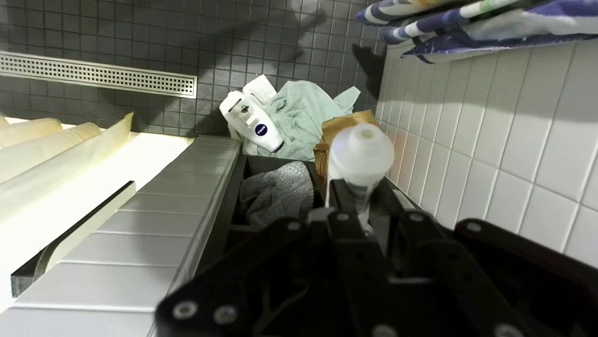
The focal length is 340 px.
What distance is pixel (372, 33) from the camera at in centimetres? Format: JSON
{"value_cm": 113.9}
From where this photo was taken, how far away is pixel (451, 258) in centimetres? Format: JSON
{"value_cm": 9.6}
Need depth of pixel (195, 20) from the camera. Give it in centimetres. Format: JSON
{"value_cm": 107.1}
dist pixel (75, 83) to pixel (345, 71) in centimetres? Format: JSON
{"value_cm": 87.0}
